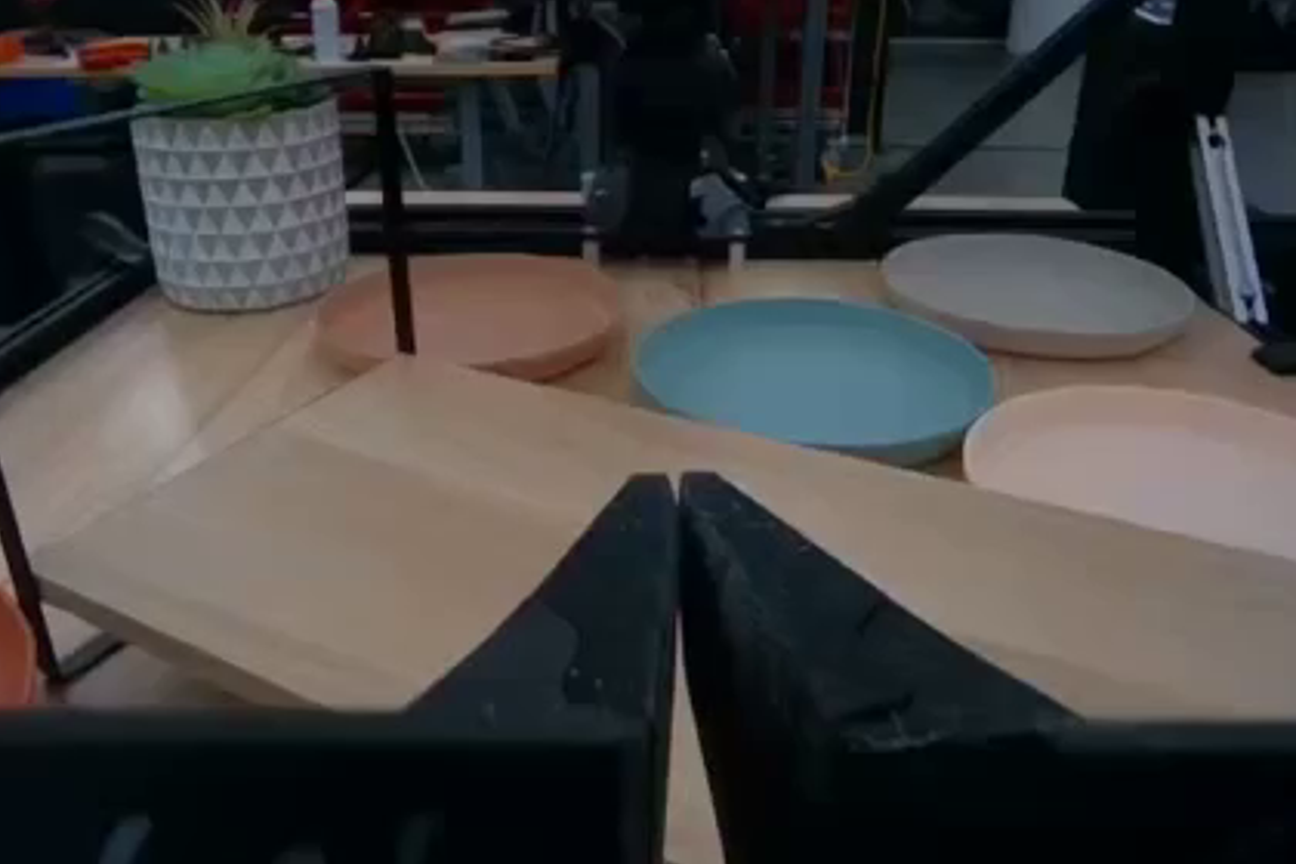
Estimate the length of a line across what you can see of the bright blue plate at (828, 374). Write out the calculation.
Physical span ≈ 19.7 cm
Edge pixels: (647, 337), (989, 405)
Apparent span = √((989 − 647)² + (405 − 337)²) = 349 px
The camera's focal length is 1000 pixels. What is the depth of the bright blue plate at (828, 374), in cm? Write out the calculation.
Distance = focal length × physical span / apparent span = 1000 × 19.7 / 349 = 56.4 cm
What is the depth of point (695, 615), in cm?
8.9
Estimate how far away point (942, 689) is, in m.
0.061
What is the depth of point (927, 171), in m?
0.751
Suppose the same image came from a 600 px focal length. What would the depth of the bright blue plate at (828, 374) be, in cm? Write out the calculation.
Distance = focal length × physical span / apparent span = 600 × 19.7 / 349 = 33.9 cm
